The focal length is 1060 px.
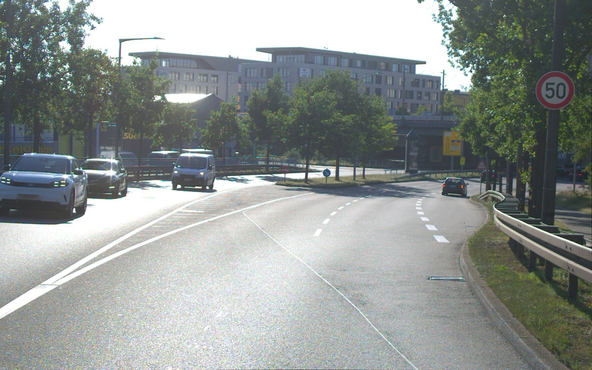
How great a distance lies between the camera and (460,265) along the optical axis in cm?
1808

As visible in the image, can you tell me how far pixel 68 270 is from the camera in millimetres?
14436

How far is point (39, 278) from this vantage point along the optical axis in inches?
527

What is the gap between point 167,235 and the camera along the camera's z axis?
876 inches

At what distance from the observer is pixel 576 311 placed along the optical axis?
10678 mm

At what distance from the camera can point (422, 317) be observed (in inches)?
454

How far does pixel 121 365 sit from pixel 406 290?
264 inches

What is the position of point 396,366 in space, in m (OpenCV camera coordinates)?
(0.82, 1.48, 8.49)

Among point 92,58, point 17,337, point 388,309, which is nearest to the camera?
point 17,337

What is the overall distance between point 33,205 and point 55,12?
19.3 m

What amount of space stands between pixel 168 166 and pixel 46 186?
157 ft

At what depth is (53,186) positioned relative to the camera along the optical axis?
26.8 meters

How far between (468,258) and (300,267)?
4423 mm

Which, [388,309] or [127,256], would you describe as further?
[127,256]

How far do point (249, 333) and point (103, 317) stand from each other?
1599 mm

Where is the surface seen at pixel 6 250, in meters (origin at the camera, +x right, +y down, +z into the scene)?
(-4.60, 1.11, 16.91)

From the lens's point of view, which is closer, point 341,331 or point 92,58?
point 341,331

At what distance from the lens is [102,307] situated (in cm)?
1100

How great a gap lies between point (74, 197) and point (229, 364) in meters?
19.2

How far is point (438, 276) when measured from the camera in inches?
635

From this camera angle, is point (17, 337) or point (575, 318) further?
point (575, 318)

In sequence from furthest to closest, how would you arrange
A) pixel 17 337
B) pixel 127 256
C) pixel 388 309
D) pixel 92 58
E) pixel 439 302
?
pixel 92 58
pixel 127 256
pixel 439 302
pixel 388 309
pixel 17 337

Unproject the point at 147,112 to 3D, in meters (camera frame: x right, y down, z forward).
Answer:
(-9.89, -4.61, 71.23)
